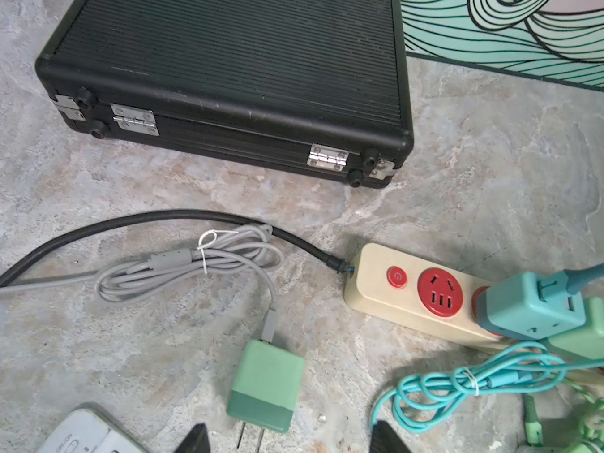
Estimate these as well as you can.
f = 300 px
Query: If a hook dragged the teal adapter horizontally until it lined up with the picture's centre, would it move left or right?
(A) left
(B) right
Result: A
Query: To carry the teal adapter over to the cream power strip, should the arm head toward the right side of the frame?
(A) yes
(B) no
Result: B
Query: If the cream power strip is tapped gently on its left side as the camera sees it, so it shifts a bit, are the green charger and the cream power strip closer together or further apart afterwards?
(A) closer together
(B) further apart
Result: B
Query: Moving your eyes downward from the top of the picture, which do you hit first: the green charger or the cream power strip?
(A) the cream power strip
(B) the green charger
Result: A
